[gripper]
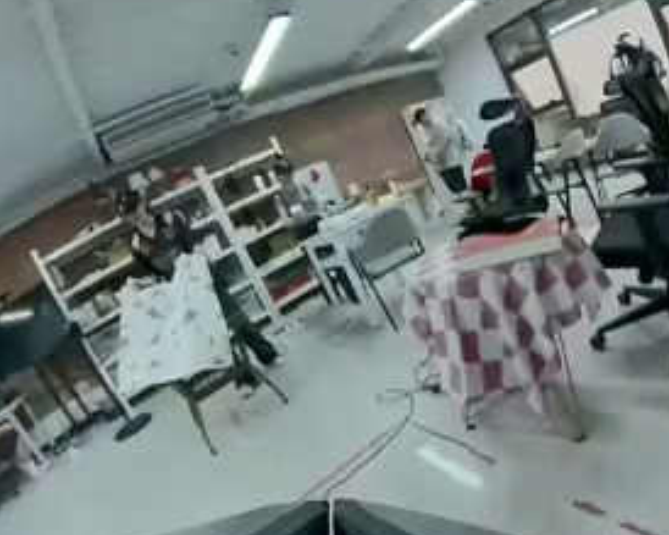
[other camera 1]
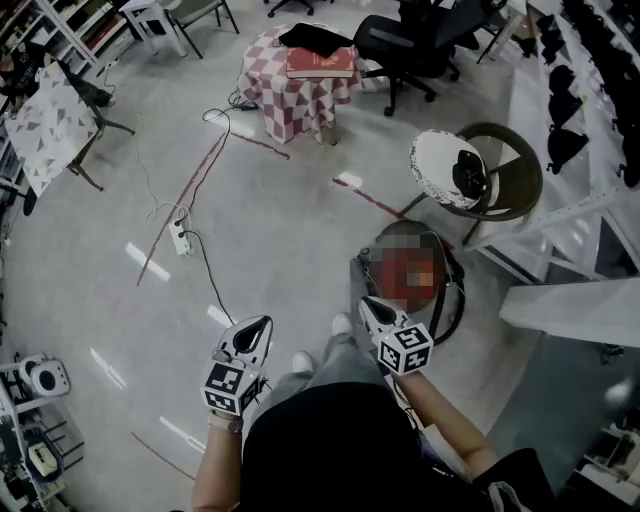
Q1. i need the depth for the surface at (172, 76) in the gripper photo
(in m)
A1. Looking through the camera, the surface at (172, 76) in the gripper photo is about 3.34 meters away.

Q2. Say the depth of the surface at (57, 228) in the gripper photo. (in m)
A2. The camera's distance to the surface at (57, 228) in the gripper photo comes out to 3.47 meters.

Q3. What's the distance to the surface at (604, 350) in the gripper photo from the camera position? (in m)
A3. The range from the camera to the surface at (604, 350) in the gripper photo is 1.28 meters.

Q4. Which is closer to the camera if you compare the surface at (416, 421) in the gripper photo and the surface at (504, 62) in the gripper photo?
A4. Comparing the surface at (416, 421) in the gripper photo and the surface at (504, 62) in the gripper photo, the smaller distance from the camera belongs to the surface at (416, 421) in the gripper photo.

